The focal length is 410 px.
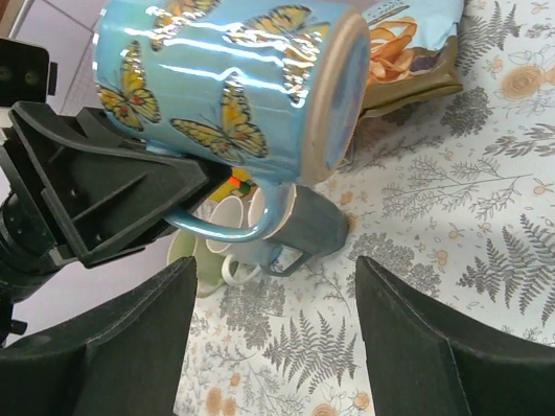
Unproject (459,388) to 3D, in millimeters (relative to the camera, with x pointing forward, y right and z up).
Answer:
(64, 29, -28)

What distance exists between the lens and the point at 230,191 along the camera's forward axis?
2.319 feet

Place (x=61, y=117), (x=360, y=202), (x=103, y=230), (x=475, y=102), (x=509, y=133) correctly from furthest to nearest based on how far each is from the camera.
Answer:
(x=360, y=202) > (x=475, y=102) > (x=509, y=133) > (x=61, y=117) > (x=103, y=230)

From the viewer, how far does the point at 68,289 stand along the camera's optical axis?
0.753 meters

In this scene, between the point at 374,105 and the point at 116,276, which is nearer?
the point at 374,105

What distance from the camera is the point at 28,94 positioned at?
0.879ft

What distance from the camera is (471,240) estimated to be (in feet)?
1.337

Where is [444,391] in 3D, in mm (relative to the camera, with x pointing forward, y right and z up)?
(69, 29, -32)

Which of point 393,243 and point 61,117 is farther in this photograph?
point 393,243

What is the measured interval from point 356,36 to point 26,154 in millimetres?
201

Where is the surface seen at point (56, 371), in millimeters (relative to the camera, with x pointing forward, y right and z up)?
(57, -31, -23)

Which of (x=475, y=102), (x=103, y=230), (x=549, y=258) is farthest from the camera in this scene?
(x=475, y=102)

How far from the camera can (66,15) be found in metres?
0.659

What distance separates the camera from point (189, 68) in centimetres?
16.9

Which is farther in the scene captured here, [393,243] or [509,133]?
[393,243]

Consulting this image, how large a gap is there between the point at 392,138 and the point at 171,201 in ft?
1.273

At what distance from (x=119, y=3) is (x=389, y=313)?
0.168 m

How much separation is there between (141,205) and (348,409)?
1.124 ft

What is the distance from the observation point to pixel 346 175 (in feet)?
1.875

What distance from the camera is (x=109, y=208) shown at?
0.749 feet

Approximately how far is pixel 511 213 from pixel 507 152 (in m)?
0.068

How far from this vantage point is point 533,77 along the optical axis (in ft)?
1.382

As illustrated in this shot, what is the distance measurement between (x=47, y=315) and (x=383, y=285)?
0.780 meters
